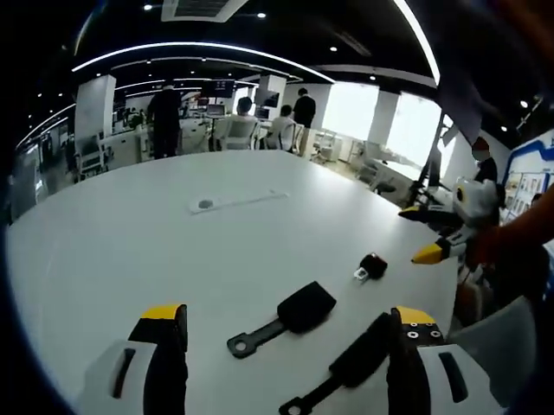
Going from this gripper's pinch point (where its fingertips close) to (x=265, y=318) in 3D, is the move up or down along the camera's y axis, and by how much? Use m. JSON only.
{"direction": "down", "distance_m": 0.077}

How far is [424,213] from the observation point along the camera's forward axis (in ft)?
0.877

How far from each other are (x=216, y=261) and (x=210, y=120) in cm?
308.9

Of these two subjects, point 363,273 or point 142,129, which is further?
point 142,129

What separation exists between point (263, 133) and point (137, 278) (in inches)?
127.30

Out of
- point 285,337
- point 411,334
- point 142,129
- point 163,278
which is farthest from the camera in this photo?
point 142,129

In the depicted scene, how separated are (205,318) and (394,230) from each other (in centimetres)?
54.4

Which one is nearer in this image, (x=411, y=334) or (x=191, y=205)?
(x=411, y=334)

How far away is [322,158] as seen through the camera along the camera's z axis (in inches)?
158.05

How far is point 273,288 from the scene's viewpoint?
274mm

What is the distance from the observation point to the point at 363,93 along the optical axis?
11.358 feet

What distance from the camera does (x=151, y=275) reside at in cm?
23.5

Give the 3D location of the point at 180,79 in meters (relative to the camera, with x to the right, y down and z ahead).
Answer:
(-3.300, -4.364, 3.694)

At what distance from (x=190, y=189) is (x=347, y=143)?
442.6 cm

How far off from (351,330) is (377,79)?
16.278ft

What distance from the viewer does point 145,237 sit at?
30.2 centimetres

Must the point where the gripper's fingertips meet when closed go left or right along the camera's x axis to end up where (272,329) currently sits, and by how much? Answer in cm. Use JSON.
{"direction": "left", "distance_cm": 2.3}

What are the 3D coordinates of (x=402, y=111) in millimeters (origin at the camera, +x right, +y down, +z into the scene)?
(2543, -2402, 2936)

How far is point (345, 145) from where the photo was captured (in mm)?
4166

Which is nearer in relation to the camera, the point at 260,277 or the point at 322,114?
the point at 260,277

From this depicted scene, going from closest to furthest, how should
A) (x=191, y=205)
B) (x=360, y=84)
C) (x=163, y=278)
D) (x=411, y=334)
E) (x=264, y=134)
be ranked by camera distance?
(x=411, y=334) → (x=163, y=278) → (x=191, y=205) → (x=264, y=134) → (x=360, y=84)

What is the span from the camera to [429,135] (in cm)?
264.1

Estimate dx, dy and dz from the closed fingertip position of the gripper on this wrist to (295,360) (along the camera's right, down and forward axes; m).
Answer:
(0.007, 0.116, 0.063)

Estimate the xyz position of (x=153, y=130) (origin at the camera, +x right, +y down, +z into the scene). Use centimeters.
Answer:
(-186.0, -126.4, 182.6)

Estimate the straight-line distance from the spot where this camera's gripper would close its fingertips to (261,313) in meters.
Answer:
0.143

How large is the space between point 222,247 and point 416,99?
4536 millimetres

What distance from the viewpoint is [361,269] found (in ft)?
1.098
